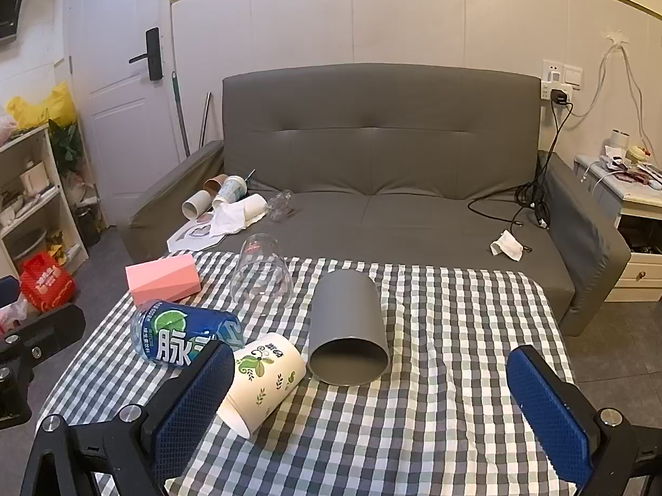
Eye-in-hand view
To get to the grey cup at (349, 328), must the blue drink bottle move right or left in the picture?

right

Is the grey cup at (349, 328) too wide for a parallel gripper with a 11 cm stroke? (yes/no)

no

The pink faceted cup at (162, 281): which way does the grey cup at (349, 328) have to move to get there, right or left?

left

